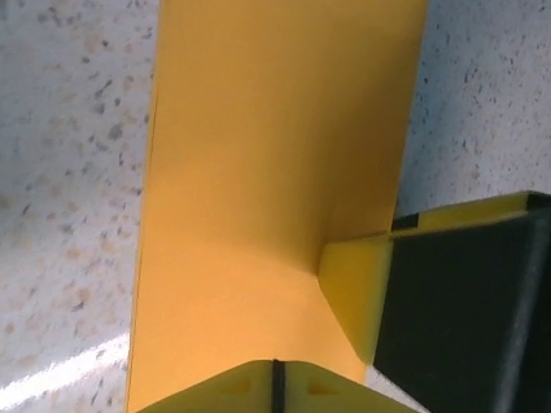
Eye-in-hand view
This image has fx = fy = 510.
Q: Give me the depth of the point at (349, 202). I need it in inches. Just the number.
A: 6.9
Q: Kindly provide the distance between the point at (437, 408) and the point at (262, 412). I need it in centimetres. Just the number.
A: 7.6
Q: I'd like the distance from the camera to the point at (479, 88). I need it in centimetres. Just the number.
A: 24.5
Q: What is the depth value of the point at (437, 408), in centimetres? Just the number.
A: 12.9
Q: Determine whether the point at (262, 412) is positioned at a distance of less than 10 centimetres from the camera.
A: yes
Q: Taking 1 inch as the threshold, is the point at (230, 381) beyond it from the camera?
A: yes
